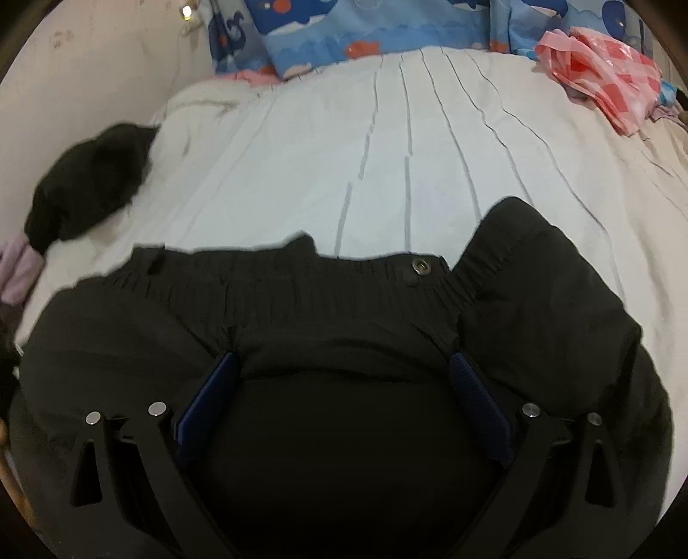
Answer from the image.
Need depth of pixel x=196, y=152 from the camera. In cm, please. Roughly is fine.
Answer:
51
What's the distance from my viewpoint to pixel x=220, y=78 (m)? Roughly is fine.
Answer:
0.62
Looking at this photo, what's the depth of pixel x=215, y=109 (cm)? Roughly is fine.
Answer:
59
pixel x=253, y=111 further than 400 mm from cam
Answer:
Yes
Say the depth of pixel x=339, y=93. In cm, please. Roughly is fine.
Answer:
45
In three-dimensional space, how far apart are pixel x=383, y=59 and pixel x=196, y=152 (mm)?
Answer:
521
